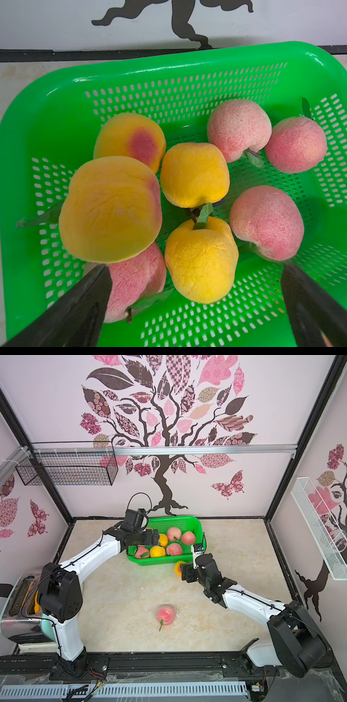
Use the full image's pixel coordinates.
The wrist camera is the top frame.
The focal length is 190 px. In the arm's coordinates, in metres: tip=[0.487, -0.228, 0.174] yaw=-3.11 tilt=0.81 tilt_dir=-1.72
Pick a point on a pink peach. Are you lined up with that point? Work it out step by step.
Pink peach: pixel (136, 279)
Spot straight below the gripper: (176, 258)
Error right in the picture: about -0.033 m
Error up in the picture: about -0.013 m
Picture right, in the arm's axes = (cos(yaw), sin(yaw)) = (cos(-3.11), sin(-3.11)) = (-1.000, -0.032)
Picture up, in the arm's axes = (-sin(yaw), cos(yaw)) = (0.032, -1.000)
Move = error right * picture right + error up * picture up = -0.033 * (-1.000, -0.032) + (-0.013) * (0.032, -1.000) = (0.033, 0.014) m
Target = tip + move = (0.487, -0.228) + (0.033, 0.014) = (0.520, -0.214) m
Distance to move = sqrt(0.033^2 + 0.014^2) = 0.036 m
Lined up (within 0.02 m)? 0.036 >= 0.02, so no
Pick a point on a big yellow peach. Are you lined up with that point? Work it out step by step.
Big yellow peach: pixel (111, 210)
Spot straight below the gripper: (176, 258)
Error right in the picture: about -0.048 m
Error up in the picture: about 0.034 m
Picture right, in the arm's axes = (cos(yaw), sin(yaw)) = (cos(-3.11), sin(-3.11)) = (-1.000, -0.032)
Picture up, in the arm's axes = (-sin(yaw), cos(yaw)) = (0.032, -1.000)
Move = error right * picture right + error up * picture up = -0.048 * (-1.000, -0.032) + 0.034 * (0.032, -1.000) = (0.049, -0.032) m
Target = tip + move = (0.487, -0.228) + (0.049, -0.032) = (0.536, -0.260) m
Distance to move = sqrt(0.049^2 + (-0.032)^2) = 0.059 m
Lined up (within 0.02 m)? 0.059 >= 0.02, so no
